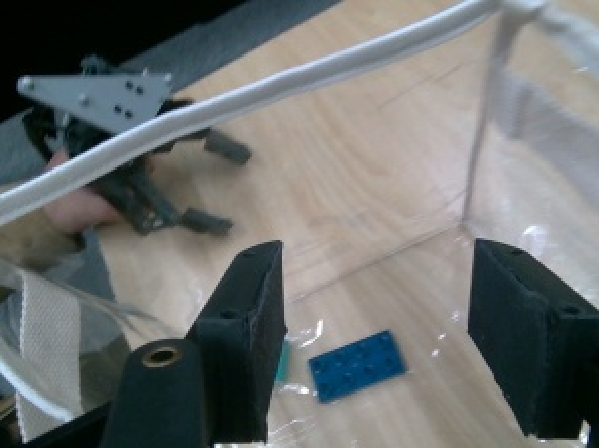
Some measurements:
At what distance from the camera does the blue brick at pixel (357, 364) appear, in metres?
0.306

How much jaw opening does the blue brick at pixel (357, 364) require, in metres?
0.030

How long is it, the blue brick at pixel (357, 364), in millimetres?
64

